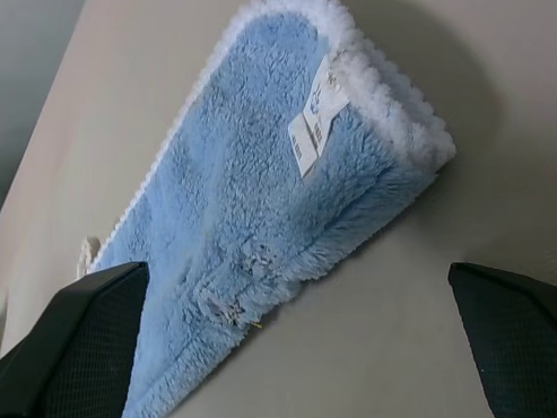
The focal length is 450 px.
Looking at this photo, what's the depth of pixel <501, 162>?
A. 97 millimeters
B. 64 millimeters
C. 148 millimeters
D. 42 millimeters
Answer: A
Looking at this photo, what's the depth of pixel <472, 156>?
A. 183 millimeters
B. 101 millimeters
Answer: B
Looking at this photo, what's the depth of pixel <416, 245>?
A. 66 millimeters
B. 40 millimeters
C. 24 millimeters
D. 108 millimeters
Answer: D
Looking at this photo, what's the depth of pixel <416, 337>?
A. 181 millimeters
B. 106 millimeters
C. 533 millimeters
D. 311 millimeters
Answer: B
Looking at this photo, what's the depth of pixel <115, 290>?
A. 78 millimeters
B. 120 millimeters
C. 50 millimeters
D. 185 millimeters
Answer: A
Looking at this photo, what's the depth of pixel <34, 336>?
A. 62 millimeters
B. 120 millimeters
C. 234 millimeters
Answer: A
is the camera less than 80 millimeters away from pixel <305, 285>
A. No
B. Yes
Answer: A
